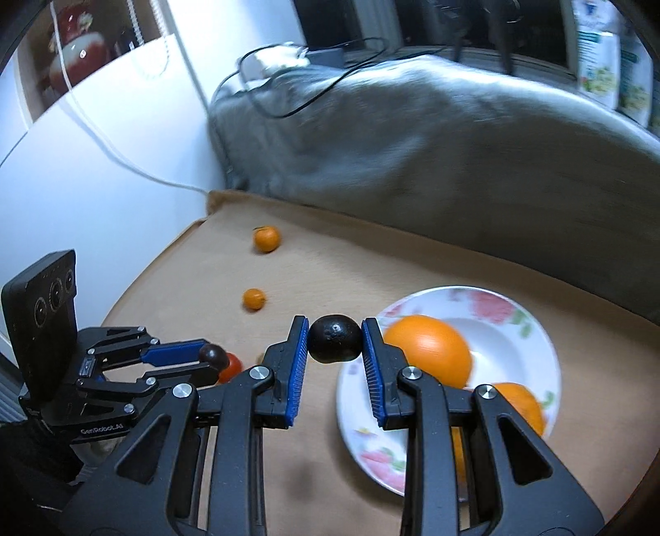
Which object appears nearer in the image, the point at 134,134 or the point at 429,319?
the point at 429,319

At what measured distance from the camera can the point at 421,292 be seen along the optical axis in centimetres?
21.2

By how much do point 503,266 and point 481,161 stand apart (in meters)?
0.115

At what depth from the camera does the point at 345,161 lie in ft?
0.855

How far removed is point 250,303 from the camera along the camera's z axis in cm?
28.2

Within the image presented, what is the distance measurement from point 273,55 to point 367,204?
24.3 cm

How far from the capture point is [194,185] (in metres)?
0.426

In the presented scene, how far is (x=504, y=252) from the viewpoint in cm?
21.4

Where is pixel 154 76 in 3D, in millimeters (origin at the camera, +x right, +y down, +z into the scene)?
(-308, -320, 270)

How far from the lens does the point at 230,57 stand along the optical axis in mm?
354

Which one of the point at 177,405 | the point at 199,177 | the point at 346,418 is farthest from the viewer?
the point at 199,177

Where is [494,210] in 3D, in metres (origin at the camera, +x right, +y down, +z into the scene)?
(0.145, -0.045, 0.191)

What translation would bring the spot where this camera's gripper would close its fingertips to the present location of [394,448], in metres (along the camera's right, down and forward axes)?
(0.044, 0.101, 0.015)

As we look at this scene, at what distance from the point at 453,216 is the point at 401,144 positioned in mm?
83

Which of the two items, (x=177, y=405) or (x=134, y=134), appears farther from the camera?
(x=134, y=134)

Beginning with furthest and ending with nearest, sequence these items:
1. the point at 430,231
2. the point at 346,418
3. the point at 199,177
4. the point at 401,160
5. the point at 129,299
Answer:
1. the point at 199,177
2. the point at 129,299
3. the point at 430,231
4. the point at 401,160
5. the point at 346,418

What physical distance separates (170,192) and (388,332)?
443 mm

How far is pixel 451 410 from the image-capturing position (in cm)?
6.3

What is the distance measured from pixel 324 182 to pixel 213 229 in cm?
25.5

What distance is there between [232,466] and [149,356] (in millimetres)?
161

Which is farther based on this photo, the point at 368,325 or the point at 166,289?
the point at 166,289

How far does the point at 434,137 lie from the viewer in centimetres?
18.0

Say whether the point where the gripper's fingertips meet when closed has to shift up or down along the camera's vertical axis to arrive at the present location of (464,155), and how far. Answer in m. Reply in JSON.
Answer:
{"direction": "up", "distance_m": 0.121}

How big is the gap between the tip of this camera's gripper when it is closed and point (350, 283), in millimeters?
149

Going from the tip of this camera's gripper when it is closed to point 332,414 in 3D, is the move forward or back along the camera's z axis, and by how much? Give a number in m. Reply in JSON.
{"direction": "forward", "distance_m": 0.058}

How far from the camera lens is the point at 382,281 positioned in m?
0.267

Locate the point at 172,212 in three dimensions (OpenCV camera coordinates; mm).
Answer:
(-303, -92, 410)
